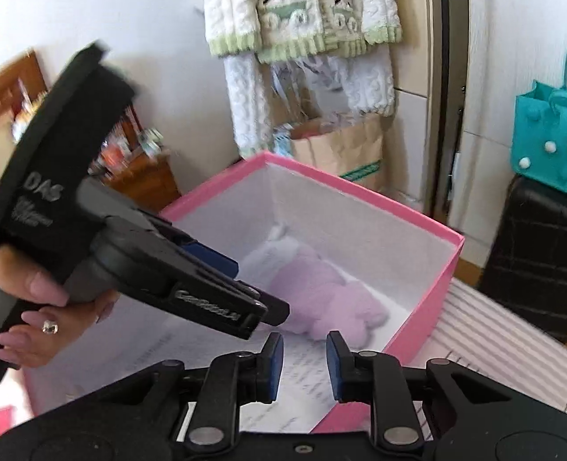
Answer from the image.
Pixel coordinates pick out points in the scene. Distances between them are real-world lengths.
Q1. What distance separates the spot at (394,95) from the spot at (541,94)?
A1. About 60.6 centimeters.

Q2. The spot at (189,95) — depth?
A2. About 132.8 centimeters.

Q3. What's the distance from my viewpoint to the spot at (95,240)?
A3. About 11.3 centimeters.

Q4. Of the spot at (394,95) and the spot at (541,94), which has the smaller depth?
A4. The spot at (541,94).

Q5. Tell which is farther away: the spot at (133,185) or the spot at (445,291).
A5. The spot at (133,185).

Q6. How far does the camera sit from the spot at (541,117)?
A6. About 50.7 centimeters.

Q7. From the spot at (95,240), how far is the spot at (133,185)?
A7. About 100.0 centimeters.

Q8. How long would a straight line from the spot at (445,291) to the spot at (189,95) be?
A8. About 138.7 centimeters.

